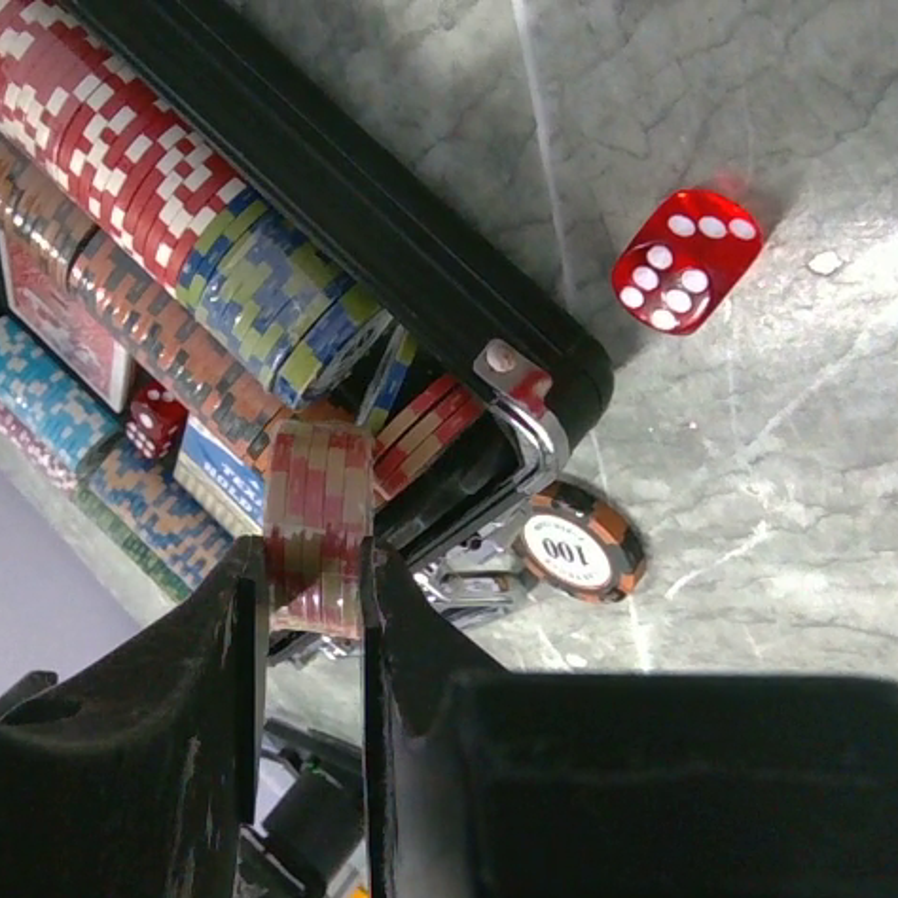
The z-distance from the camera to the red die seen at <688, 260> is 13.0 cm.
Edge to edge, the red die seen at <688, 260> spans 2.3 cm.
